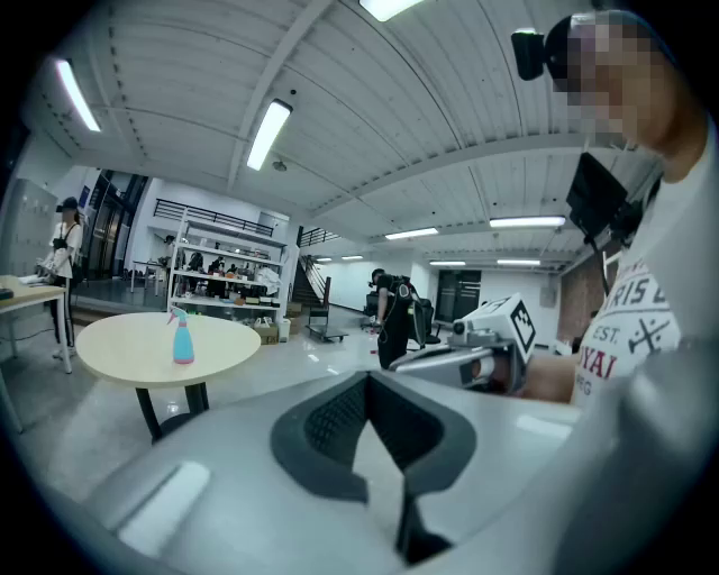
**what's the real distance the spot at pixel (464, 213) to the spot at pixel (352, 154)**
Going straight from the spot at pixel (464, 213) to the spot at pixel (352, 154) covers 8.0 feet.

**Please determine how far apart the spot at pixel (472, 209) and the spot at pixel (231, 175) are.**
A straight line from the spot at pixel (472, 209) to the spot at pixel (231, 175) would be 14.2 feet long.

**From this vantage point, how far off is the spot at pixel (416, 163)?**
In camera coordinates, the spot at pixel (416, 163) has a depth of 6.4 feet.

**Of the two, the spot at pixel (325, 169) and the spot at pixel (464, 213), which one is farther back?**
Of the spot at pixel (325, 169) and the spot at pixel (464, 213), the one with the larger depth is the spot at pixel (464, 213).

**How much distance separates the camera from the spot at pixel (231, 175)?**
The distance between the camera and the spot at pixel (231, 175) comes out to 6.9 feet.

